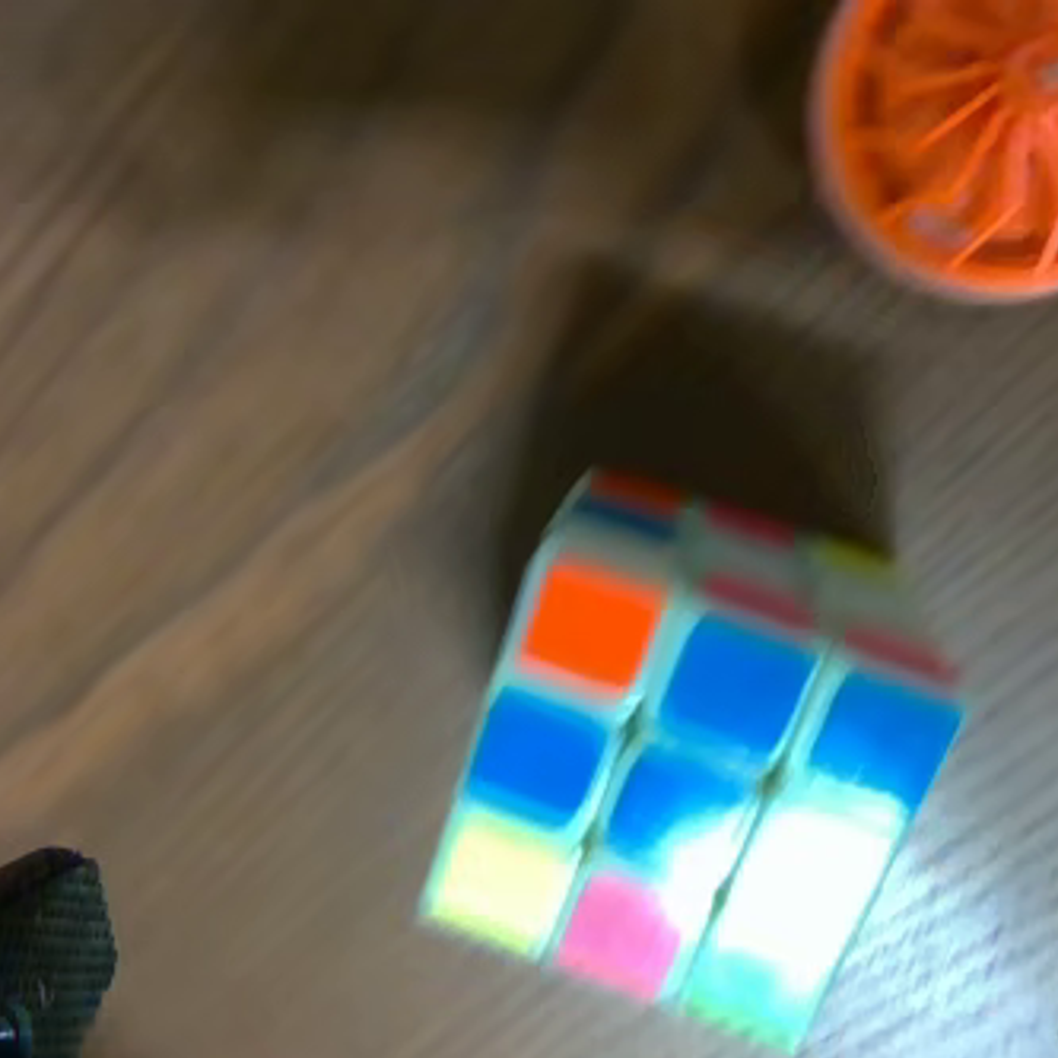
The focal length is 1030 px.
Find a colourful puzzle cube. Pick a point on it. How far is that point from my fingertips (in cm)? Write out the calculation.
Where the fingertips would meet: pixel (579, 946), depth ≈ 9.5 cm
Colourful puzzle cube: pixel (722, 710), depth ≈ 12.7 cm
Forward = object depth - fingertip depth = 12.7 - 9.5 = 3.2 cm
Right of the fingertips ≈ 1.7 cm
Down from the fingertips ≈ -1.7 cm
Total distance = sqrt(forward^2 + right^2 + down^2) = sqrt(3.2^2 + 1.7^2 + (-1.7)^2) = 4.0 cm
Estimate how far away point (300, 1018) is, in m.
0.220
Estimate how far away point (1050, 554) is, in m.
0.170
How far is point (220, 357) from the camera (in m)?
0.183
